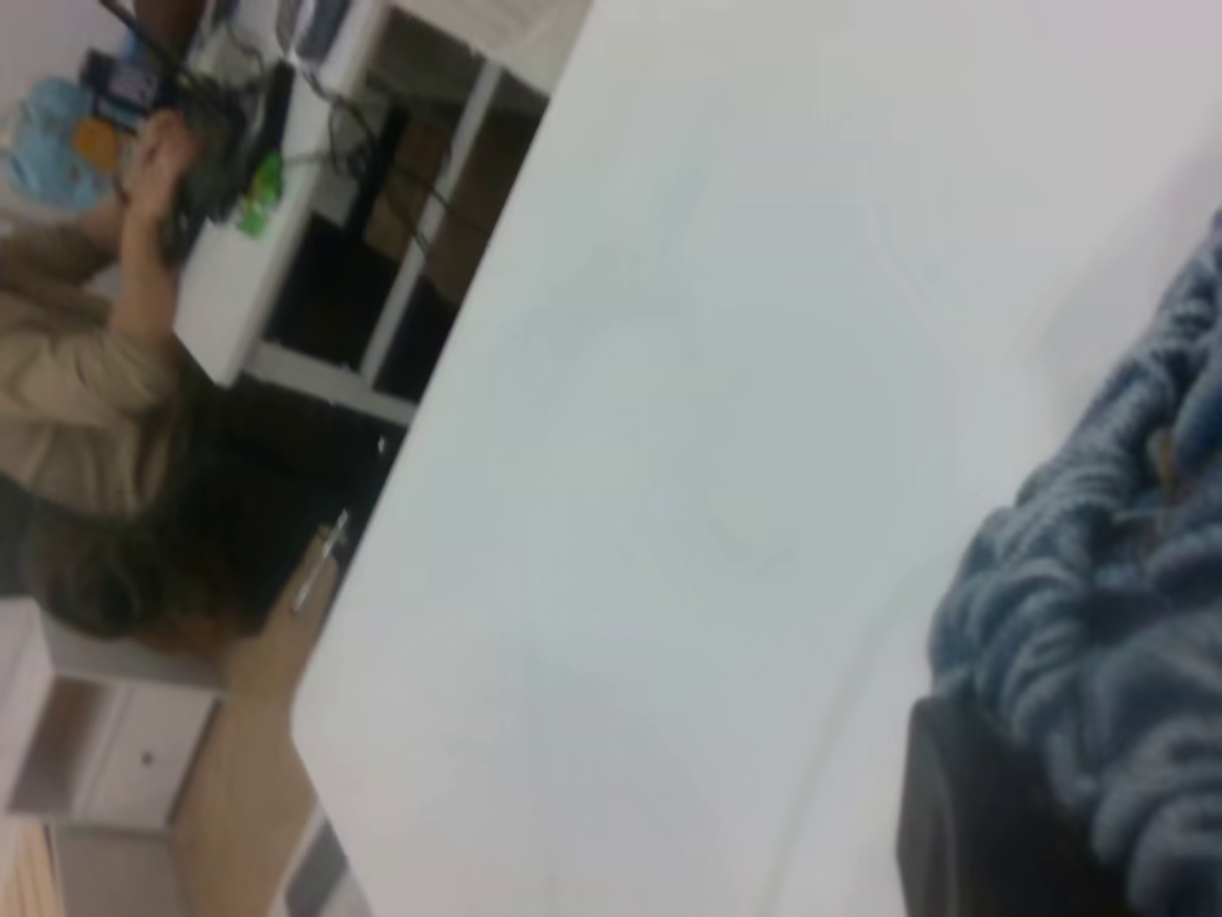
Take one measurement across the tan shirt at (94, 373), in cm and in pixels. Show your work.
Actual span ≈ 42.7 cm
Edges: (94, 247), (94, 514)
Span in the image = 514 − 247 = 267 px
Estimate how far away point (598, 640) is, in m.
0.51
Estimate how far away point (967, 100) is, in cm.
42.0
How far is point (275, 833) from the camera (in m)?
2.19
